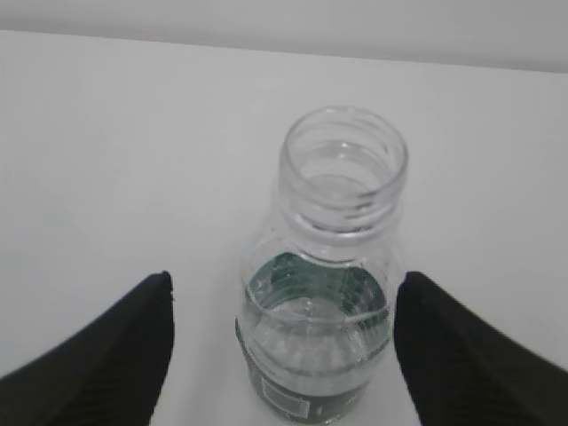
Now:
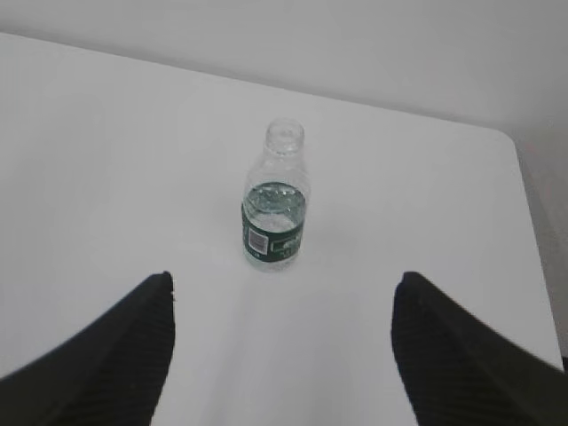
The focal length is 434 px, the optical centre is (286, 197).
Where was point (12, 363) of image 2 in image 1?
out of view
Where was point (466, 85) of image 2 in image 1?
out of view
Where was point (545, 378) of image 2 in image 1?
on the gripper
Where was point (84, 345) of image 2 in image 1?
on the gripper
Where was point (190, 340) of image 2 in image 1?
out of view
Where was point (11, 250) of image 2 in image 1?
out of view
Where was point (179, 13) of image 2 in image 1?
out of view
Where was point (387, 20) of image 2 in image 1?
out of view
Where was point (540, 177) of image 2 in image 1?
out of view
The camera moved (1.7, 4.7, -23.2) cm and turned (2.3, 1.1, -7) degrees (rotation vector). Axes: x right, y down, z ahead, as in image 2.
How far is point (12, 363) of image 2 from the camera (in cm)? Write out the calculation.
Same point in image 1: out of view, so can't triangulate
Depth ≈ 36.9 cm
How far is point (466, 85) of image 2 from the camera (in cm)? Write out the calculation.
Same point in image 1: out of view, so can't triangulate
Depth ≈ 61.5 cm
